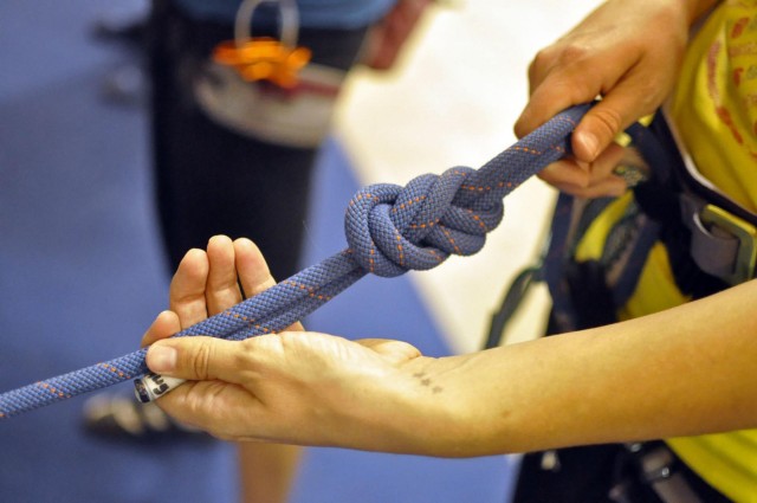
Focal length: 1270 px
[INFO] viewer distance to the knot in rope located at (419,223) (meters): 0.679
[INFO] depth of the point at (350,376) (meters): 0.617
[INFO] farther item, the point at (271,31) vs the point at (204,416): point at (271,31)
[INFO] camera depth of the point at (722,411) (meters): 0.590
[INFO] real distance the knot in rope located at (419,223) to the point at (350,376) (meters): 0.104
